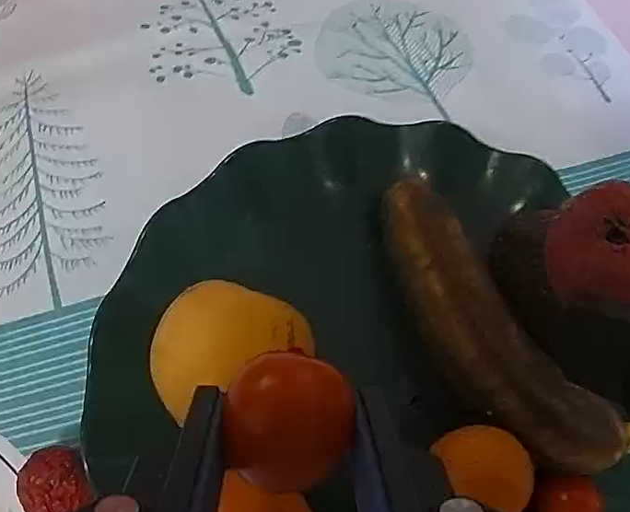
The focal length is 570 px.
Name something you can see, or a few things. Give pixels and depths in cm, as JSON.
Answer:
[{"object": "green plate", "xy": [283, 208], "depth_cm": 23.8}, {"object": "red tomato", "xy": [289, 422], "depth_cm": 10.8}]

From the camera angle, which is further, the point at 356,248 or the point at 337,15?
the point at 337,15

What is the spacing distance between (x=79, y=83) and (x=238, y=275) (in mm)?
152

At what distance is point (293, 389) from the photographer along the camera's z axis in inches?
4.32

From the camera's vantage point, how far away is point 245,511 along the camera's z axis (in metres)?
0.16

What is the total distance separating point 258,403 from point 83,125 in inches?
8.48

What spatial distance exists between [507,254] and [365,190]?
0.07 meters

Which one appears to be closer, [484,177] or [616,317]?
[616,317]

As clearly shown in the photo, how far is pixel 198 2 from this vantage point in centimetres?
31.5

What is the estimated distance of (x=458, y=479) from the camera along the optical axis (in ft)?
0.56

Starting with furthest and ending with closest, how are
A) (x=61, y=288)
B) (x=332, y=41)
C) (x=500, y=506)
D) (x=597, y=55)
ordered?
(x=597, y=55)
(x=332, y=41)
(x=61, y=288)
(x=500, y=506)

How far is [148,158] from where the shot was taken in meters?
0.26

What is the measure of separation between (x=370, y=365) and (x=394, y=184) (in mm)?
75

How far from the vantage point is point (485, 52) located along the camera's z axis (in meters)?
0.32

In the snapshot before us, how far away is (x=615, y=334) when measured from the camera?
0.10 m

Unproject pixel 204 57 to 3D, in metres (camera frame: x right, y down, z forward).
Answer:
(-0.060, -0.110, 0.295)

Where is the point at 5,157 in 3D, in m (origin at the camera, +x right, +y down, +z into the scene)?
(-0.157, -0.051, 0.255)

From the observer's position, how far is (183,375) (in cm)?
17.1
